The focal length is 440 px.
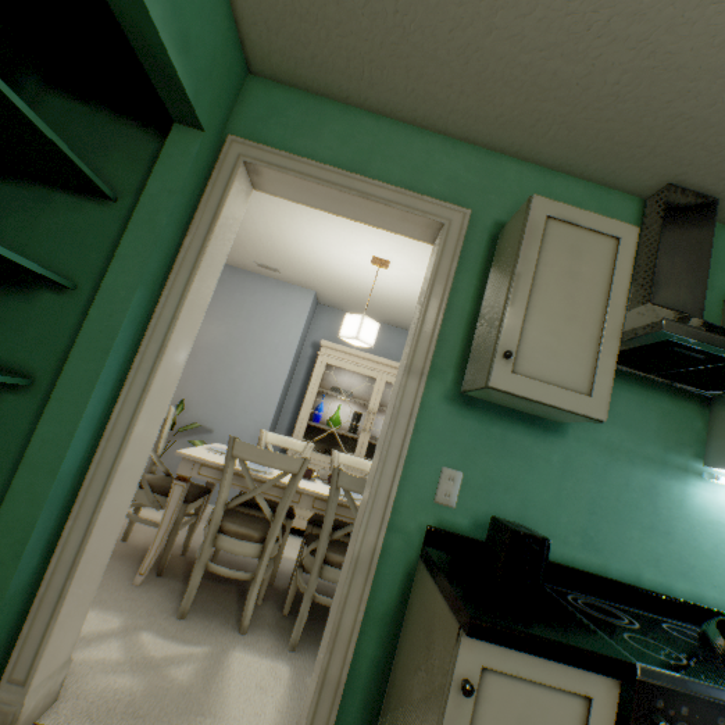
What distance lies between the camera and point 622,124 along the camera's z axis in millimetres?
1500

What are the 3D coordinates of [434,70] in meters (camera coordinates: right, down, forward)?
(0.26, -1.06, 1.52)

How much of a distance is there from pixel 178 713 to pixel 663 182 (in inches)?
112

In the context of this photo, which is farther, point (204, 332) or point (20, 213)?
point (204, 332)

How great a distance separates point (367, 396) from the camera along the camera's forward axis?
5.24m

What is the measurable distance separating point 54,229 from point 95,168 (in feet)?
0.94

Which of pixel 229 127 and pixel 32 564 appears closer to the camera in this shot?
pixel 32 564

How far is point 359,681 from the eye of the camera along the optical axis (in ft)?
5.16

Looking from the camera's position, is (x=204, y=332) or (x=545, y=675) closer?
(x=545, y=675)

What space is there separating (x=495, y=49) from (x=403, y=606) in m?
1.90

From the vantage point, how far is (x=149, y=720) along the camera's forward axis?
5.79 ft

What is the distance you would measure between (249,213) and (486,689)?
316 centimetres

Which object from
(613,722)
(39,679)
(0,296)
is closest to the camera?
(613,722)

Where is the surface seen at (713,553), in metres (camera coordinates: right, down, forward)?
(1.32, 0.71, 1.68)

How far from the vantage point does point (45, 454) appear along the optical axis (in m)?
1.48

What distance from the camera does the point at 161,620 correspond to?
2448mm

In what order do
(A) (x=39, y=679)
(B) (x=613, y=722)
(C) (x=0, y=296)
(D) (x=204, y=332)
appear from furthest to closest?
(D) (x=204, y=332) → (C) (x=0, y=296) → (A) (x=39, y=679) → (B) (x=613, y=722)

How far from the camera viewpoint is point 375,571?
5.30 feet

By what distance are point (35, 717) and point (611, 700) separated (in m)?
1.78

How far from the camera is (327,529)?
2575 mm

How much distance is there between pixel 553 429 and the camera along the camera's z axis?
67.3 inches

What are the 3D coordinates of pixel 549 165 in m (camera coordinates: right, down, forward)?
(0.81, -0.85, 1.83)

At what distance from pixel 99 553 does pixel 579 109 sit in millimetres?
2337
